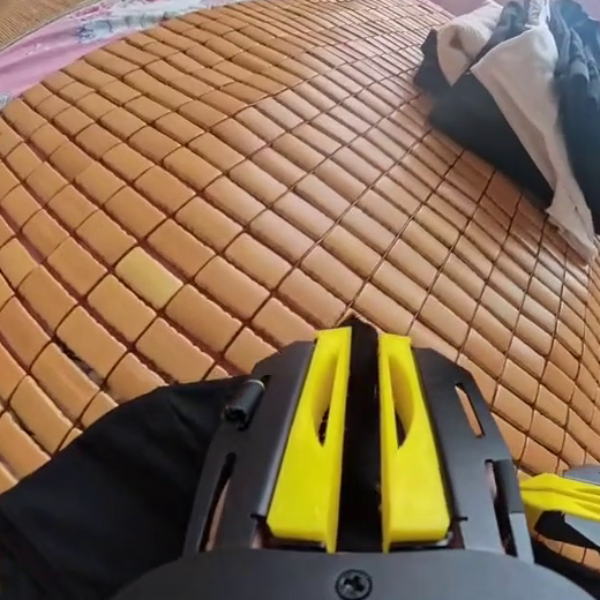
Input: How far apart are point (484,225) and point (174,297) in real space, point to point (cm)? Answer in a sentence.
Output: The 3D distance between point (484,225) and point (174,297) comes to 27.3cm.
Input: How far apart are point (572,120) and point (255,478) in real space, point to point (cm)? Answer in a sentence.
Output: The 3D distance between point (572,120) and point (255,478) comes to 40.2cm.
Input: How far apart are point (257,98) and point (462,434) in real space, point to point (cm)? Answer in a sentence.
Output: The 3D distance between point (257,98) and point (462,434) comes to 31.2cm.
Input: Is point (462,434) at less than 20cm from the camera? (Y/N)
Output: Y.
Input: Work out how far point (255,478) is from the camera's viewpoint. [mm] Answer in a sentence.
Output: In this image, the depth of point (255,478) is roughly 68mm.
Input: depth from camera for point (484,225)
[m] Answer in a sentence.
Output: The depth of point (484,225) is 0.276m.
